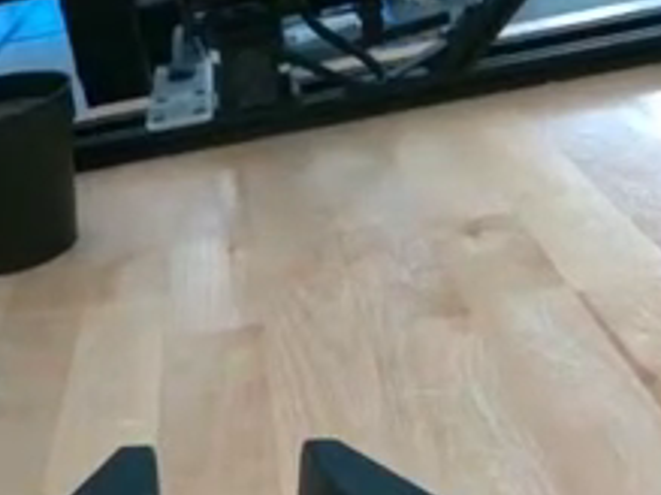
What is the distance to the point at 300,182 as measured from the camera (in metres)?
0.637

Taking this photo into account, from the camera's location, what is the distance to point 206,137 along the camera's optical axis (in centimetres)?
73.5

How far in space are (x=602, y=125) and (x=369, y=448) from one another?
348 mm

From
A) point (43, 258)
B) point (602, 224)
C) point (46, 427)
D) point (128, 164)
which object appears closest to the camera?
point (46, 427)

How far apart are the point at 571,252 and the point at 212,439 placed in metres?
0.210

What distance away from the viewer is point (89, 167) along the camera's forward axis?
0.729 meters

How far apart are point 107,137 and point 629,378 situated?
459mm

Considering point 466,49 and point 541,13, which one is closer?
point 466,49

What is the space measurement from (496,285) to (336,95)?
0.291 metres

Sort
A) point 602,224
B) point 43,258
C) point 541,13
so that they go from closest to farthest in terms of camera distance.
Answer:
point 602,224 → point 43,258 → point 541,13

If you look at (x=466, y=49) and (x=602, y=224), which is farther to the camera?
(x=466, y=49)

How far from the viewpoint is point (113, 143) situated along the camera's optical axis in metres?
0.730

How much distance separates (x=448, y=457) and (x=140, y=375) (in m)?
0.151

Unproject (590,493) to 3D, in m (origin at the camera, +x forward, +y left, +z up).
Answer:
(0.341, -0.083, -0.082)

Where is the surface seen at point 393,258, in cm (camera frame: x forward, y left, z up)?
(52.3, -3.0, -0.6)

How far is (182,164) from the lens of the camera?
70.2cm

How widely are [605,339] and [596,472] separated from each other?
90 millimetres

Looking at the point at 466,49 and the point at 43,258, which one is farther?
the point at 466,49

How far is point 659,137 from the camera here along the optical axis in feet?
2.045

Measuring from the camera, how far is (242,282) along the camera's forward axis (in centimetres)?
52.0

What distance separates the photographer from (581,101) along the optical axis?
0.701 meters

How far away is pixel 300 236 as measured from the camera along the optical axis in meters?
0.563

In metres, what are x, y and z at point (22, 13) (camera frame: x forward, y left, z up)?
(1.067, 0.345, 0.264)
